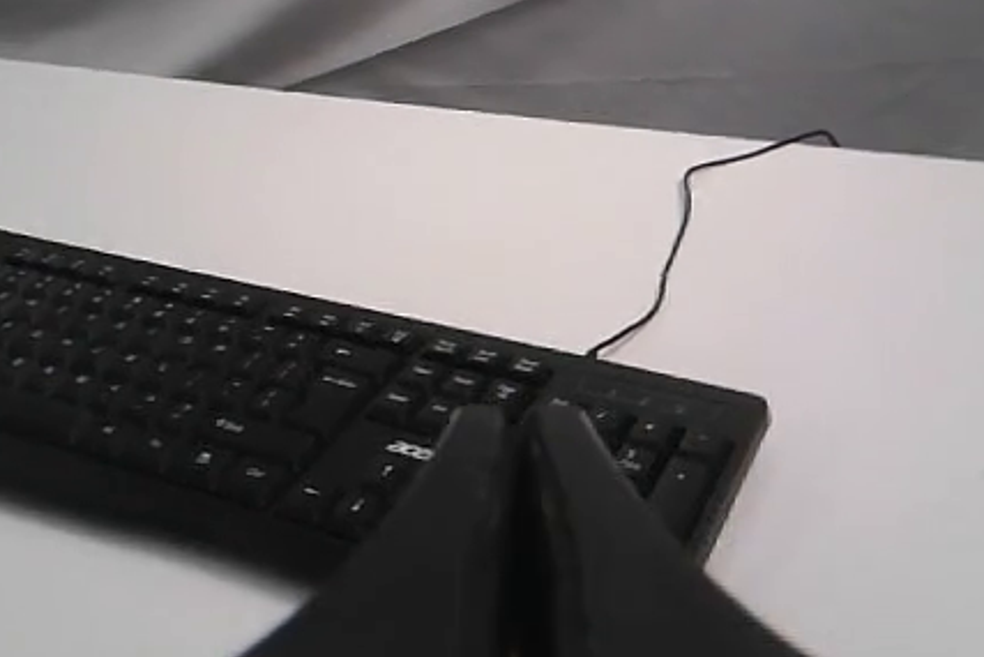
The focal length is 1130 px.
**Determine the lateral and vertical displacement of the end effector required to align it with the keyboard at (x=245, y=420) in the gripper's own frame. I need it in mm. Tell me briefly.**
It's 99 millimeters left and 151 millimeters down.

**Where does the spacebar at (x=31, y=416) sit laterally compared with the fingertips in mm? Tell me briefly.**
About 186 millimeters left, I think.

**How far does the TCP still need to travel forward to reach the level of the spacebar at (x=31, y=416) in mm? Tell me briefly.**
The spacebar at (x=31, y=416) is 301 millimeters ahead.

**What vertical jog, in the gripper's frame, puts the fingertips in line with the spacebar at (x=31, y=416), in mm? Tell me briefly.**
Shift 154 millimeters down.

